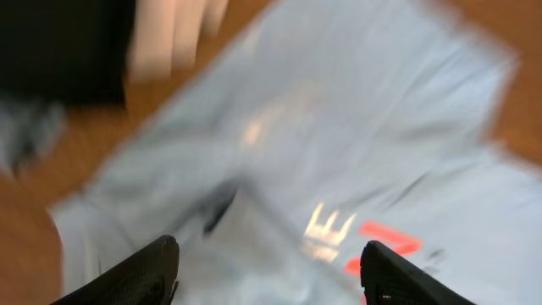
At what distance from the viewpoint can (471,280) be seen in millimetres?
245

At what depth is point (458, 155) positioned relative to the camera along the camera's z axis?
24.0cm

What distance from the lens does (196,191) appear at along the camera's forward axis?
203mm

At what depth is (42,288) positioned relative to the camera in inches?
7.35

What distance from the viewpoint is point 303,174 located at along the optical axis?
216 millimetres

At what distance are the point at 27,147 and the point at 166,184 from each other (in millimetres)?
93

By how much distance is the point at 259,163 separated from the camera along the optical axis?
210mm

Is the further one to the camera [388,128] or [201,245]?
[388,128]

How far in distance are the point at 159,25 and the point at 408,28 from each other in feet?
0.651

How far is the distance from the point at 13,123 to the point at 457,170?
342mm

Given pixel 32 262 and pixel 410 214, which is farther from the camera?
pixel 410 214

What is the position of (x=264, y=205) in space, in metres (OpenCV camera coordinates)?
(-0.006, 0.040, 0.212)

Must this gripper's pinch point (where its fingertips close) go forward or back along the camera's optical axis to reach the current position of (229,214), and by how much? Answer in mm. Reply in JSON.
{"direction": "forward", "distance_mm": 112}

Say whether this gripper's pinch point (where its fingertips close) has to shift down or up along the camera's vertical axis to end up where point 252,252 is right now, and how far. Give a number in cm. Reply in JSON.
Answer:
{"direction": "down", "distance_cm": 4.3}

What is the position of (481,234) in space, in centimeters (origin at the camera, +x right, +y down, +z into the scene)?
(18.9, 7.3, 24.6)

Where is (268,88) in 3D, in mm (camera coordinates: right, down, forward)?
(-3, -49, 210)

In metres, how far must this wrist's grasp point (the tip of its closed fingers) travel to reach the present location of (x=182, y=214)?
0.125

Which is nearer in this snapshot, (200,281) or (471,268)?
(200,281)

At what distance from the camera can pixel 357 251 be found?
22.6 cm

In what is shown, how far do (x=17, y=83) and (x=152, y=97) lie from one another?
0.279 feet

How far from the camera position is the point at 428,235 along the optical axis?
0.237 metres

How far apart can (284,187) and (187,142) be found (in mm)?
80

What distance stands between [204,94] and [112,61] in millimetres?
66

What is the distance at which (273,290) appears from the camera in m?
0.214

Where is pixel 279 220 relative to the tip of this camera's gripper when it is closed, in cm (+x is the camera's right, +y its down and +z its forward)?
(0.6, 1.9, 11.9)
